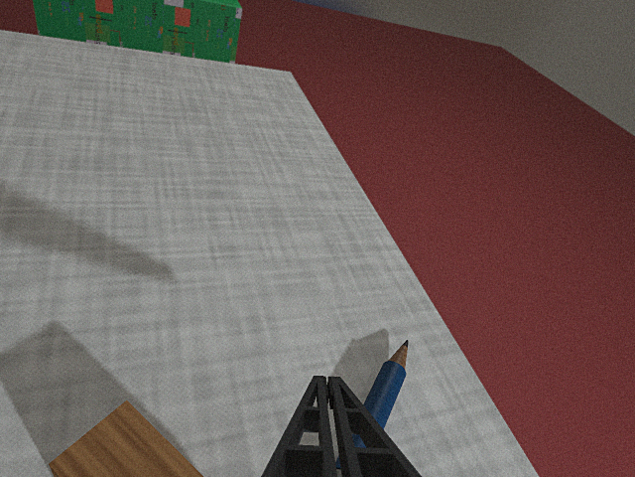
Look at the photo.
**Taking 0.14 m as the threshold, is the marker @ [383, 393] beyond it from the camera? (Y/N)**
Y

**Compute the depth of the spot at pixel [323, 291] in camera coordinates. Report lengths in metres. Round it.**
0.24 m

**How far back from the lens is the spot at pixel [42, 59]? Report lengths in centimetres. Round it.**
35 cm

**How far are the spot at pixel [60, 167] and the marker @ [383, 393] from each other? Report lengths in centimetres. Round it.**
23 cm

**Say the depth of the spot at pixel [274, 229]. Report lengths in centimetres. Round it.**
27 cm

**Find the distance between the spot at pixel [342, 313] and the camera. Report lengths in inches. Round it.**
9 in

